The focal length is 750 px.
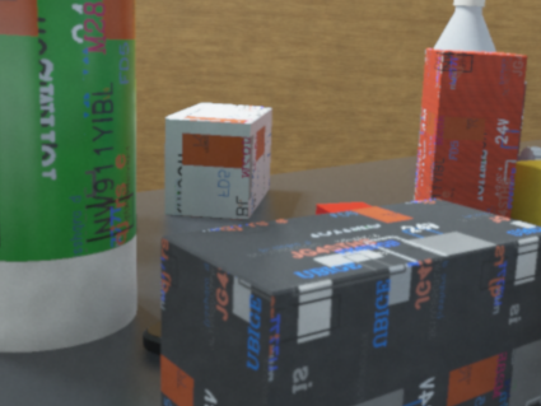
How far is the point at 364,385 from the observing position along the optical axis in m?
0.228

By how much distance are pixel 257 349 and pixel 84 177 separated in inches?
5.78

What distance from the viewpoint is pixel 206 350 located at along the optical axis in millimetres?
234

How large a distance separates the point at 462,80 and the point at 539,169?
9.2 centimetres

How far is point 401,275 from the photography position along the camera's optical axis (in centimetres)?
22.8

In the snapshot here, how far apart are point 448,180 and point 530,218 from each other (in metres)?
0.073

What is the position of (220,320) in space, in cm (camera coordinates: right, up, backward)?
(-1.4, -3.5, -22.5)

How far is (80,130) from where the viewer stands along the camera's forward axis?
0.320 m

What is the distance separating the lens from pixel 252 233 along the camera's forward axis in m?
0.258

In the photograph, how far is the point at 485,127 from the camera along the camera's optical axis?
559 mm

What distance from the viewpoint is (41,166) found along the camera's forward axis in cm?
31.5

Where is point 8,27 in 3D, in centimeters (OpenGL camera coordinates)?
(-10.0, 6.8, -30.1)

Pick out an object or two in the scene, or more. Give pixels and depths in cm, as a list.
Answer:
- box (217,161): 55.5 cm

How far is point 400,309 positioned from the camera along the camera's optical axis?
0.756 ft

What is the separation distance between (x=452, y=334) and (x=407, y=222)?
5.0 cm
